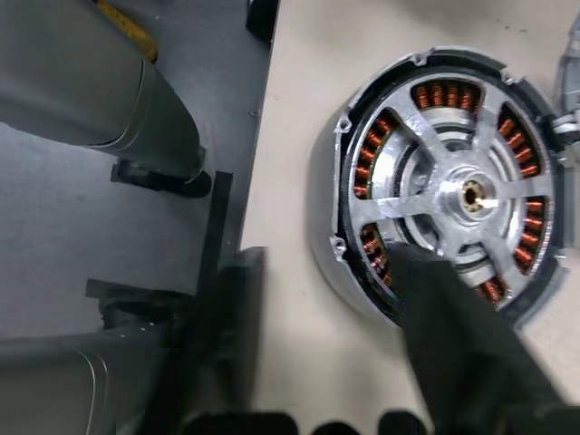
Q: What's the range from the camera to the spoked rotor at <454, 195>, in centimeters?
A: 11.6 centimeters
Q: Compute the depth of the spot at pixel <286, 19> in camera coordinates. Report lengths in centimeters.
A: 13.7 centimeters
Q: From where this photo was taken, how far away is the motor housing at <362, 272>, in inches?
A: 4.6 inches
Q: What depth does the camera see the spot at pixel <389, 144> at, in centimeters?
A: 12.2 centimeters
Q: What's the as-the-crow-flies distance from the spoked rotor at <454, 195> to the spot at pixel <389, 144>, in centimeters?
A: 2.7 centimeters
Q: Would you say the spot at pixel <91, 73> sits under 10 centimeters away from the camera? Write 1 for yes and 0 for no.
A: 0
